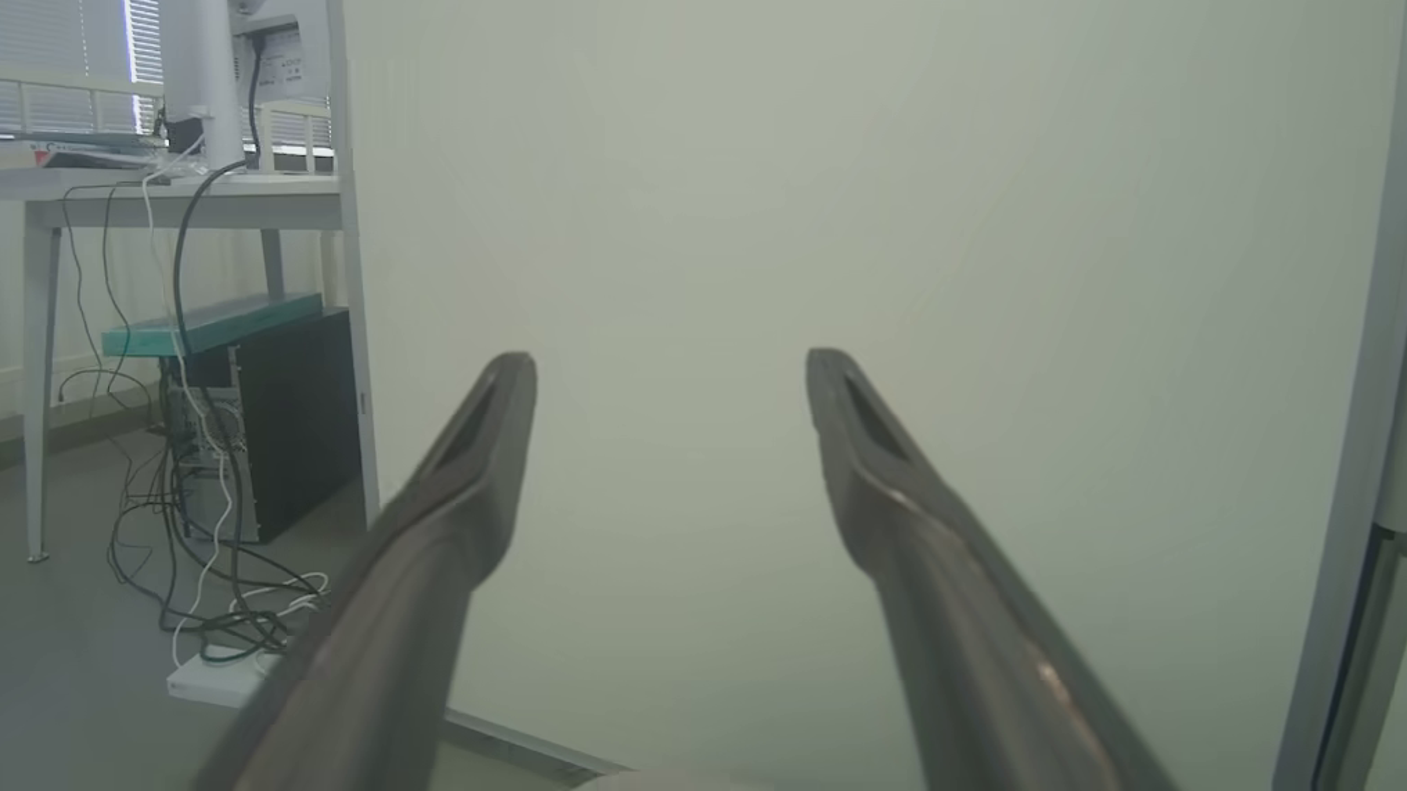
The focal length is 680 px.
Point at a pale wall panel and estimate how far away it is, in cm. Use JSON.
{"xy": [907, 141], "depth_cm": 58.2}
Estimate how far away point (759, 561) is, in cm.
69.5
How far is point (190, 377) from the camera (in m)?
1.455
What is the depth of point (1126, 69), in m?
0.515
